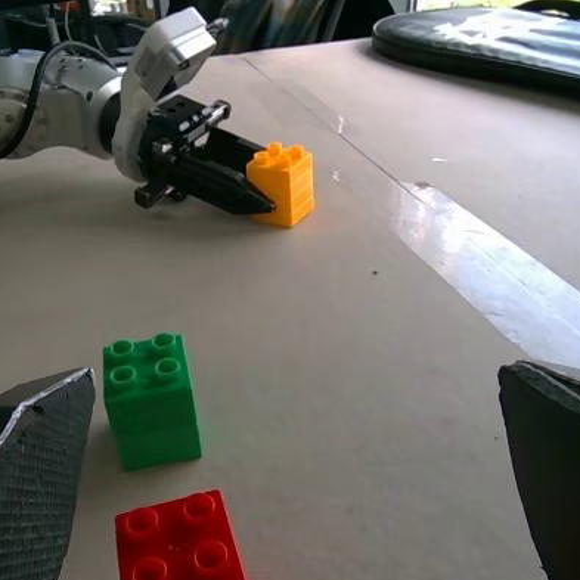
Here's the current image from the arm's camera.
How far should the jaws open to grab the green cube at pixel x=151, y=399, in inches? ~1.2 inches.
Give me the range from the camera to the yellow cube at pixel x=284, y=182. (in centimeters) ~34.8 centimeters.
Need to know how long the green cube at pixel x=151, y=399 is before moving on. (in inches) ~1.9 inches.
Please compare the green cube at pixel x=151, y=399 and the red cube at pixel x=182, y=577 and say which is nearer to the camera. The red cube.
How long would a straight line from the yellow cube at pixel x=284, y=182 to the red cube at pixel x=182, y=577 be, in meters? ~0.254 meters.
